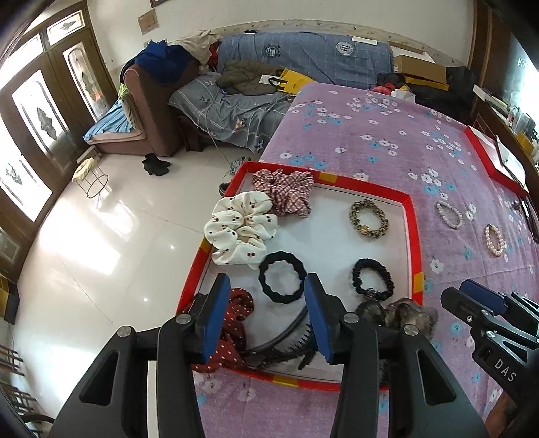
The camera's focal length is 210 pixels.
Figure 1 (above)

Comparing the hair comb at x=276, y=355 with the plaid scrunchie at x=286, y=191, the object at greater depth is the plaid scrunchie.
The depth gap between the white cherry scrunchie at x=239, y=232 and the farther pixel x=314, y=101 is 9.5 in.
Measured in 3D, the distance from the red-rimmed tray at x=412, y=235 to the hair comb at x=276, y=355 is 9.1 in.
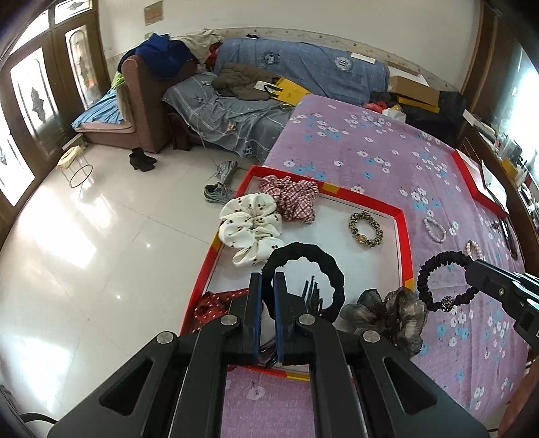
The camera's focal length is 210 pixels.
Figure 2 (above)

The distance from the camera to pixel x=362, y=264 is 10.3 in.
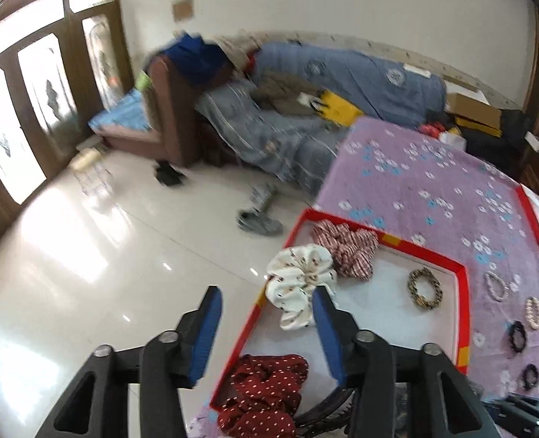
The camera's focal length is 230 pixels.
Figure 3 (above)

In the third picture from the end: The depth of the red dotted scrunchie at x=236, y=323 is 6.8 in.
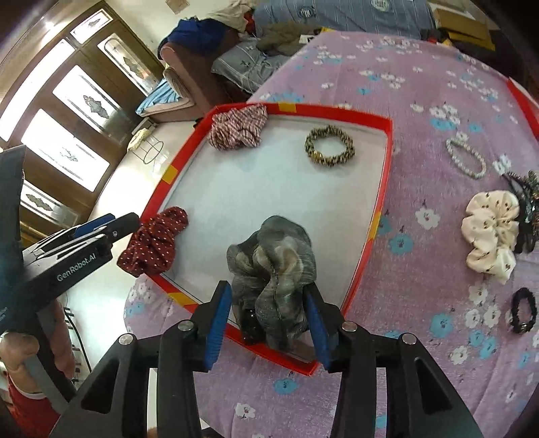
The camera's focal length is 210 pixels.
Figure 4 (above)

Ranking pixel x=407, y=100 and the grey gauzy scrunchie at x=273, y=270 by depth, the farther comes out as pixel x=407, y=100.
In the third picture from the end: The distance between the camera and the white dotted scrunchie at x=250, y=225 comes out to 9.4 in.
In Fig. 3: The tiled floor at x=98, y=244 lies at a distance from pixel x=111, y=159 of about 49.0 in.
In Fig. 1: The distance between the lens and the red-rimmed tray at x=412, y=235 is 9.3 in.
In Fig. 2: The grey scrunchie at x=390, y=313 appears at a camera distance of 7.2 in.
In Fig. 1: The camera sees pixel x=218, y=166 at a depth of 60.0 in.
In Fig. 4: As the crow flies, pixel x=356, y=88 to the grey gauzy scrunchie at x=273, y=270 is 12.5 in.
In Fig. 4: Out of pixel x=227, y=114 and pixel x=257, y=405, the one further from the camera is pixel x=227, y=114.
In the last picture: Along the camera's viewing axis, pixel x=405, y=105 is 8.1 in out.
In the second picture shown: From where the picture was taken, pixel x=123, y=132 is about 54.7 in away.
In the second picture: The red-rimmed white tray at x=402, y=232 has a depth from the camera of 11.1 in.
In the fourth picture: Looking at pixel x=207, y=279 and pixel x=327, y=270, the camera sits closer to pixel x=327, y=270.
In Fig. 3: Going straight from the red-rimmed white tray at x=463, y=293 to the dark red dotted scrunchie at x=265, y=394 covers 11.4 in.
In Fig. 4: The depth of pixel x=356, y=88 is 9.8 in.
